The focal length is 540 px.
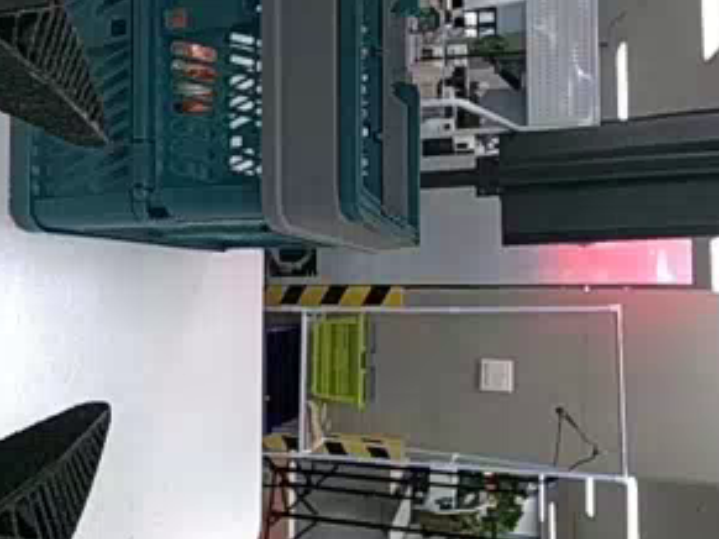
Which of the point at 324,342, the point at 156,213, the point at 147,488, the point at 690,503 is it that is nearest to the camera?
the point at 156,213

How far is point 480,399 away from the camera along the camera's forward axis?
2179 mm

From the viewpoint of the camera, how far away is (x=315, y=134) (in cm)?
30.0

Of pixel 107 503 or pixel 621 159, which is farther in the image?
pixel 621 159

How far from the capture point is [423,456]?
2157mm

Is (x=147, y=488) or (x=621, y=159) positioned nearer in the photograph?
(x=147, y=488)

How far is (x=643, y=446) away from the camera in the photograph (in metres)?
2.050

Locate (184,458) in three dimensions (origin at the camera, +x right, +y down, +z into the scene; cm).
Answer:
(-18.8, 20.2, 55.8)

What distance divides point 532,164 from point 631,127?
0.984ft

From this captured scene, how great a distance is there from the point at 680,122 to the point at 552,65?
38.9 centimetres

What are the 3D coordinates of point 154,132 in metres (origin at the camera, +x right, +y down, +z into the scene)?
(-0.130, -0.087, 0.330)

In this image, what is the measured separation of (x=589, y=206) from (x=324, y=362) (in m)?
1.052

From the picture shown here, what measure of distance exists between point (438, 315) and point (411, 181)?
167.5cm

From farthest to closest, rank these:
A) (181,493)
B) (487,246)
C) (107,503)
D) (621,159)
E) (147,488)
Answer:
(487,246), (621,159), (181,493), (147,488), (107,503)

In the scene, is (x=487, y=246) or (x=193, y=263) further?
(x=487, y=246)

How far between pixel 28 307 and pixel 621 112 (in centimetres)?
600.2

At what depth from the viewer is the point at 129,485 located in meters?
0.468

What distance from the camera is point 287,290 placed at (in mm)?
2348

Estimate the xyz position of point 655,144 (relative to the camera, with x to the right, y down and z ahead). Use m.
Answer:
(0.764, -0.323, 1.443)

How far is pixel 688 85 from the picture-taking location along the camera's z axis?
4.162m

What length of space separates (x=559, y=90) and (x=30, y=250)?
1.605 m

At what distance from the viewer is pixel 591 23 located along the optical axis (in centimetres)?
163.2

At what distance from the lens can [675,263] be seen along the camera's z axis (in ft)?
6.735
